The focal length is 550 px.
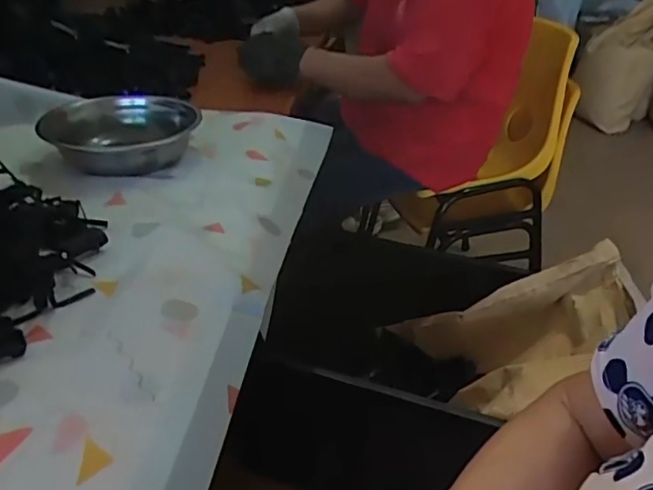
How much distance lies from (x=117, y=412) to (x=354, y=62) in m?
0.761

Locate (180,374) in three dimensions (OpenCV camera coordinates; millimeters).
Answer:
(-115, 103, 444)

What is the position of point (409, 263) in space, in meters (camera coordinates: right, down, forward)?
(0.161, 0.035, 1.071)

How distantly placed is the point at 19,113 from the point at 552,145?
3.090 ft

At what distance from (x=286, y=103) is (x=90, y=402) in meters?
0.890

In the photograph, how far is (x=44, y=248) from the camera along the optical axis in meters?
0.565

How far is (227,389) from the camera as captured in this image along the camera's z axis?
0.452 meters

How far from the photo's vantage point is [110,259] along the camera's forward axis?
0.564 metres

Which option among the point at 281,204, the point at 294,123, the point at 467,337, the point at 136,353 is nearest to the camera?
the point at 136,353

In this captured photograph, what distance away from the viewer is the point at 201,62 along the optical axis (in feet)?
4.135

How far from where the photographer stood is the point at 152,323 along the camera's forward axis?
0.483 m

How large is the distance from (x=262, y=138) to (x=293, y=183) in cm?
12.8

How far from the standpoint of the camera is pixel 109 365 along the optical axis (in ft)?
1.463

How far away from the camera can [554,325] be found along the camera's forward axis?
39.26 inches

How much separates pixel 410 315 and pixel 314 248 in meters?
0.260

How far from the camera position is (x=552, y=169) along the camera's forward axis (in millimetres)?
1148

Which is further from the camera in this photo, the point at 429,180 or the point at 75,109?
the point at 429,180

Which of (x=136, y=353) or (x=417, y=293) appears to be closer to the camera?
(x=136, y=353)

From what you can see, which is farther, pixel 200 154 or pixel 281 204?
pixel 200 154

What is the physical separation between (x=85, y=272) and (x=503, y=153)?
2.785 feet

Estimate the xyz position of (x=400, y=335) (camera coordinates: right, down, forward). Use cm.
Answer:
(14.8, 18.2, 110.4)

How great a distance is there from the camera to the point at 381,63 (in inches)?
36.76

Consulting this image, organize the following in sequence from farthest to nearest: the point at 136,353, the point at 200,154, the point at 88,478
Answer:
the point at 200,154 → the point at 136,353 → the point at 88,478
